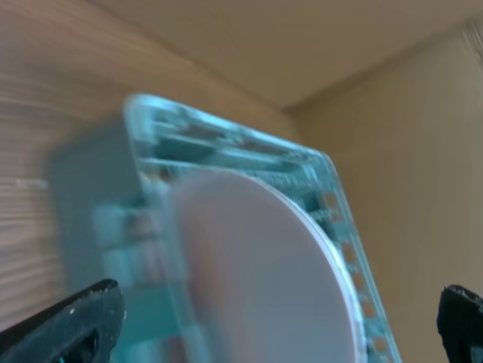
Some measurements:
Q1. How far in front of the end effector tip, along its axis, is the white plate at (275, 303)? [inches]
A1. roughly 2.7 in

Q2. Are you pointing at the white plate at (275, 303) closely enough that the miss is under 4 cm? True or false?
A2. false

